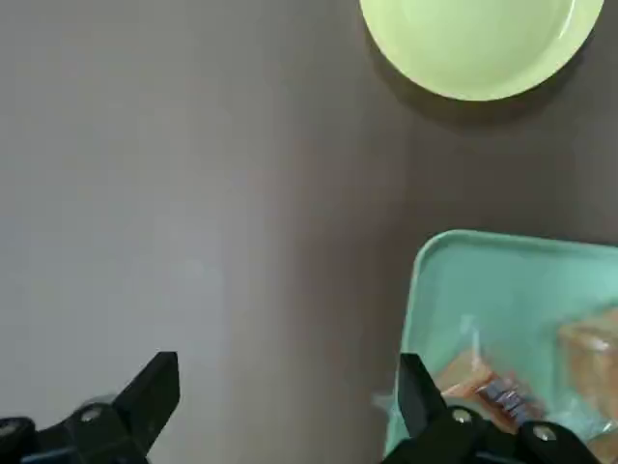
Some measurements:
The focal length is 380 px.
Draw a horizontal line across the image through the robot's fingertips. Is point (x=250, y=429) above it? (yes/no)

No.

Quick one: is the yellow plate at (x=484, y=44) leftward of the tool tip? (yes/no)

No.

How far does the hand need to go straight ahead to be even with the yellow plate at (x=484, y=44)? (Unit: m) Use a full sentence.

Depth-wise, along the approach, the yellow plate at (x=484, y=44) lies in front of the fingers by 0.167 m.

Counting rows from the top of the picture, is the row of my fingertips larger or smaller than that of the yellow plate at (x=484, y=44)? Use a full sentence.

The row number is larger for the fingertips.

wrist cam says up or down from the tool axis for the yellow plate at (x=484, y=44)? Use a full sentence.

To point right at the yellow plate at (x=484, y=44), the image-frame shift for the gripper is up.

